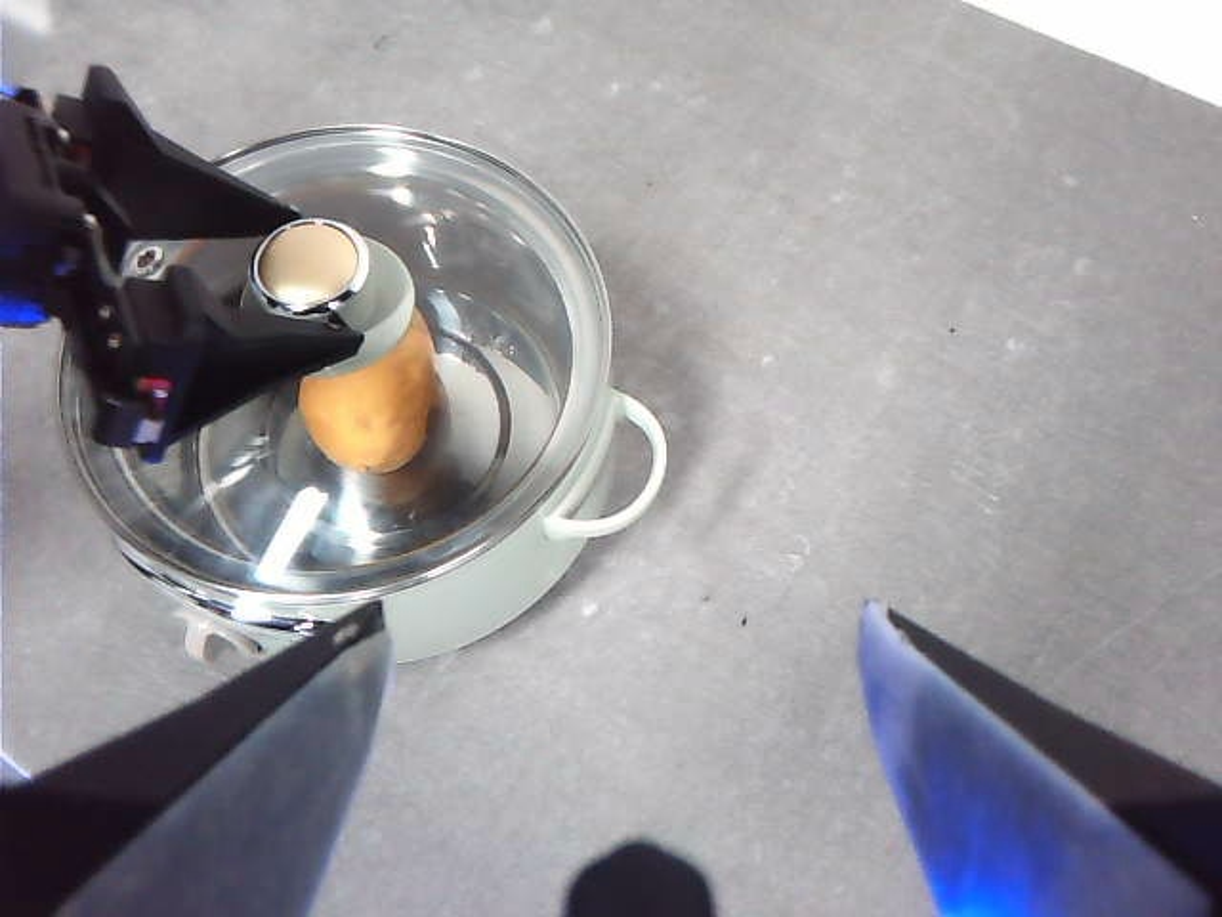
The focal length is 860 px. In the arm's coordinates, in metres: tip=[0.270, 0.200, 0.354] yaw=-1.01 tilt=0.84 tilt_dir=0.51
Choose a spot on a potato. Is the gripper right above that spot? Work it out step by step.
Potato: at (371, 409)
Going straight down, the gripper lands at: (575, 811)
Offset right in the image ≈ -0.106 m
Offset up in the image ≈ 0.166 m
Image right, in the arm's axes = (cos(yaw), sin(yaw)) = (cos(-1.01), sin(-1.01)) = (0.532, -0.847)
Image up, in the arm's axes = (-sin(yaw), cos(yaw)) = (0.847, 0.532)
Move = offset right × image right + offset up × image up = -0.106 × (0.532, -0.847) + 0.166 × (0.847, 0.532) = (0.084, 0.178) m
Goal = tip + move = (0.270, 0.200) + (0.084, 0.178) = (0.354, 0.378) m
Length of the move = √(0.084² + 0.178²) = 0.197 m
Lined up (within 0.02 m)? 0.197 ≥ 0.02, so no
